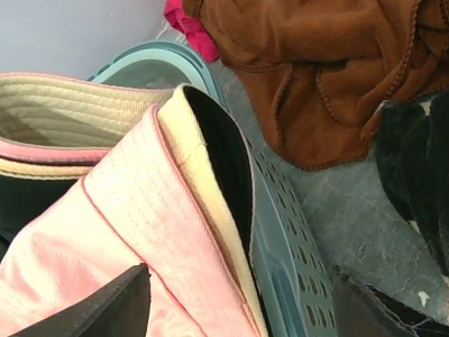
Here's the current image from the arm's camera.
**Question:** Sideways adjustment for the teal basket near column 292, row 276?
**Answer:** right: 2.5 cm

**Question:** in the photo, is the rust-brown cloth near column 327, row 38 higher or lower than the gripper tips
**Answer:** higher

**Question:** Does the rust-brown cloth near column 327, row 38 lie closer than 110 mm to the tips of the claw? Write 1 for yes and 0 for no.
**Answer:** 0

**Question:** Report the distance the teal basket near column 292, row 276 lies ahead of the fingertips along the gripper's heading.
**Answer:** approx. 3.6 cm

